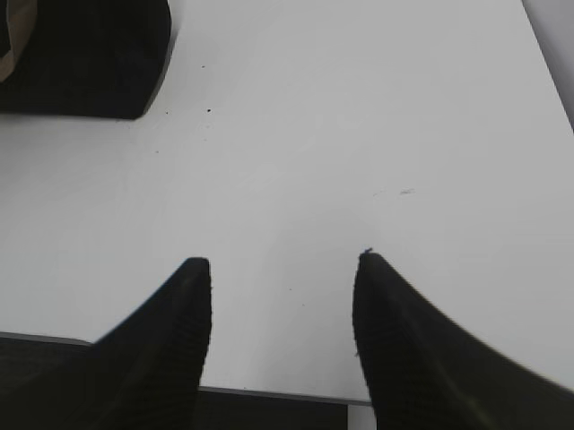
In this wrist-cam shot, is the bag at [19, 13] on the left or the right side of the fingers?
left

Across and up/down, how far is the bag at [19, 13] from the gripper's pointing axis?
Left: 19.5 centimetres and up: 6.2 centimetres.

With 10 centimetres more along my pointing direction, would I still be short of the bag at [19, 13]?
Yes.

